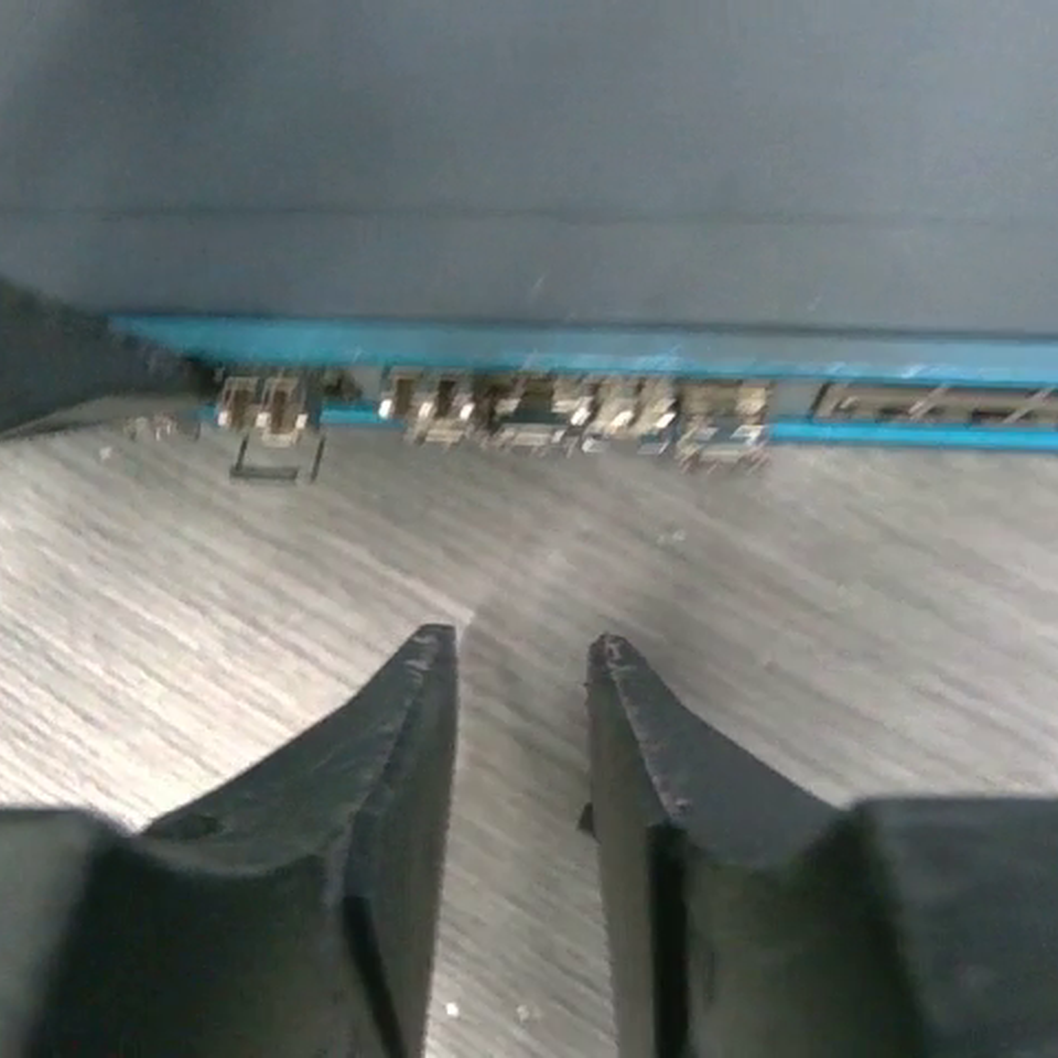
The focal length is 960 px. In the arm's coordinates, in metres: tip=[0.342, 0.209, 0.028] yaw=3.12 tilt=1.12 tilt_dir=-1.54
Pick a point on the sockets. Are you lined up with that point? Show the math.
Sockets: pixel (497, 408)
Spot straight below the gripper: (529, 666)
Offset right in the picture ≈ -0.001 m
Offset up in the picture ≈ 0.034 m
Picture right, in the arm's axes = (cos(yaw), sin(yaw)) = (cos(3.12), sin(3.12)) = (-1.000, 0.022)
Picture up, in the arm's axes = (-sin(yaw), cos(yaw)) = (-0.022, -1.000)
Move = offset right × picture right + offset up × picture up = -0.001 × (-1.000, 0.022) + 0.034 × (-0.022, -1.000) = (0.000, -0.034) m
New position = tip + move = (0.342, 0.209) + (0.000, -0.034) = (0.342, 0.175) m
Length of the move = √(0.000² + (-0.034)²) = 0.034 m
Lined up (within 0.02 m)? 0.034 ≥ 0.02, so no
